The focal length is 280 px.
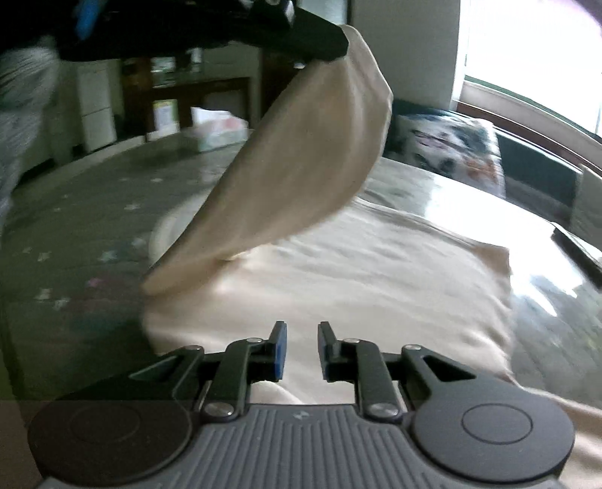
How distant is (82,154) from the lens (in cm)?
292.9

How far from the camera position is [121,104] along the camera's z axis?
3.202 meters

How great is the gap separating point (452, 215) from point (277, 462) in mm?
426

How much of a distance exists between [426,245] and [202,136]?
18.90 inches

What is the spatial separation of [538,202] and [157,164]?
6.386 feet

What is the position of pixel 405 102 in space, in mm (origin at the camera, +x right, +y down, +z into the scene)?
(678, -1047, 1539)

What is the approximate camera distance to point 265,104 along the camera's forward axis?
7.380 ft

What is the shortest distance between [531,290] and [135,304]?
0.431 m

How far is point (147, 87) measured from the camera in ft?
10.191

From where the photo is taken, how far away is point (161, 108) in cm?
335.0

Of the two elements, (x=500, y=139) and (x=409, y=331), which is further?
(x=500, y=139)

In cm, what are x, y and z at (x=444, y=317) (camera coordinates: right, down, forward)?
(12.4, 4.9, 21.9)

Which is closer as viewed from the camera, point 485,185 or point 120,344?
point 120,344

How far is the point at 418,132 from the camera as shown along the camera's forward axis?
4.364 ft

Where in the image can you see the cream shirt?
(358, 271)

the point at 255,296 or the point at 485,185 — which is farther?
the point at 485,185

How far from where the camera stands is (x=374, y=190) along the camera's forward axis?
42.2 cm

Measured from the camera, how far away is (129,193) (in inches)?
15.56

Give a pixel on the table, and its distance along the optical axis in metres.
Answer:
(87, 211), 0.355 metres
